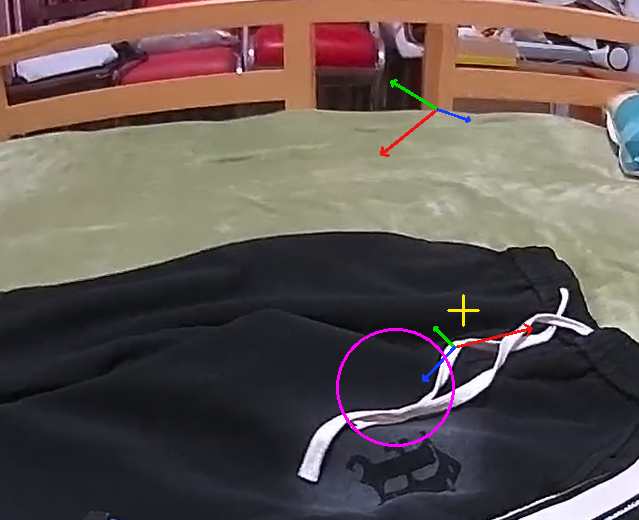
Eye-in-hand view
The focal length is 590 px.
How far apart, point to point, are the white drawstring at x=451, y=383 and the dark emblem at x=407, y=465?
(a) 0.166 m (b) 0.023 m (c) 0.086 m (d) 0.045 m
(c)
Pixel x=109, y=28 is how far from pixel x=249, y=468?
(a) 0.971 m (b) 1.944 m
(a)
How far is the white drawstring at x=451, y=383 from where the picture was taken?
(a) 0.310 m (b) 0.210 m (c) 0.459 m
(c)
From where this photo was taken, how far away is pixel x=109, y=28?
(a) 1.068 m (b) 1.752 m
(a)
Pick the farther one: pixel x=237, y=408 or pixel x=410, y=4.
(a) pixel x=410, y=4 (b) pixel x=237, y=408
(a)
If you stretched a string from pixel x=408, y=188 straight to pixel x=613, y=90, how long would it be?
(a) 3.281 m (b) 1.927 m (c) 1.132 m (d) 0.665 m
(d)
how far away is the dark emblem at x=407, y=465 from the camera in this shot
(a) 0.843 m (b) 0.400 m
(b)
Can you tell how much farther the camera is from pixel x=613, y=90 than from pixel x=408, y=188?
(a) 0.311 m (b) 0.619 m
(a)
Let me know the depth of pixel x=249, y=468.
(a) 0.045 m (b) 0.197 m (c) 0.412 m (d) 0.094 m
(c)
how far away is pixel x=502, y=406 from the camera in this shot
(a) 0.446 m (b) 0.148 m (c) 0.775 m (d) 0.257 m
(a)
